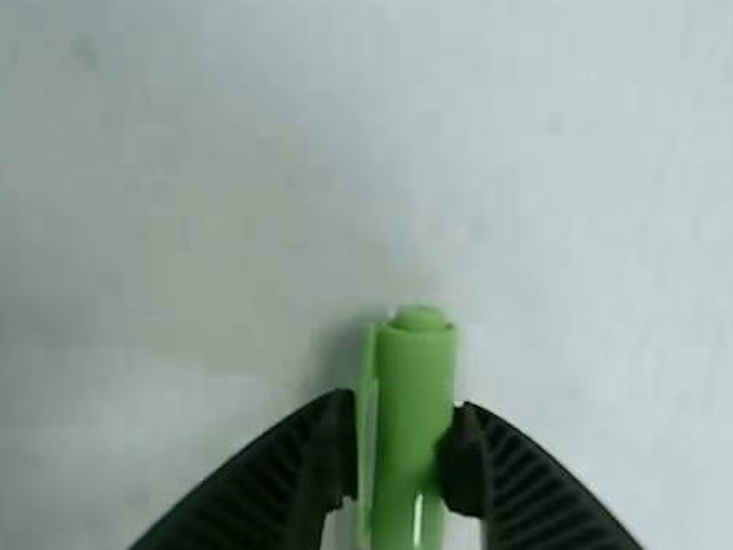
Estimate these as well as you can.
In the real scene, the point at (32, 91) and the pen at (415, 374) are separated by 3 inches, point to point.
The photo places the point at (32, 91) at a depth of 6 inches.
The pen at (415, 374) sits 5 inches from the camera.
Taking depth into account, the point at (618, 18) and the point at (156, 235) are 4 inches apart.
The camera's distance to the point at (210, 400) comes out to 6 inches.
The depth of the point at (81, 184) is 6 inches.
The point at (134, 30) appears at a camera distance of 5 inches.
